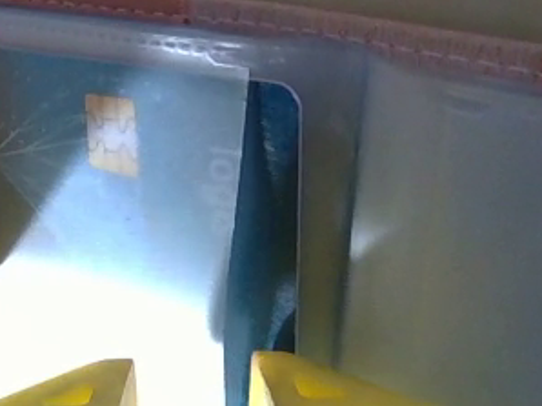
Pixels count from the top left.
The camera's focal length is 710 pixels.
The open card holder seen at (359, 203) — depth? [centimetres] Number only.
8.8
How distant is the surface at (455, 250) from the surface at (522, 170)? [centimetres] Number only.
1.2
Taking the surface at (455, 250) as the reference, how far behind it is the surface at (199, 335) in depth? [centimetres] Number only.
2.4
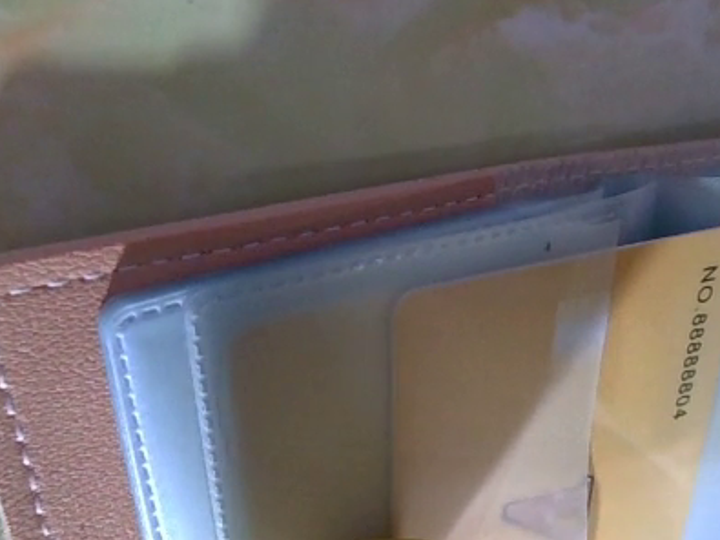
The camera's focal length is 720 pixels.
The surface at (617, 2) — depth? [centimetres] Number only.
8.8
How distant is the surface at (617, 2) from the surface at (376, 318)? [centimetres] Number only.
4.9
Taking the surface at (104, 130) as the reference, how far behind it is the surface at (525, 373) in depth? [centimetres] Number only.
2.3
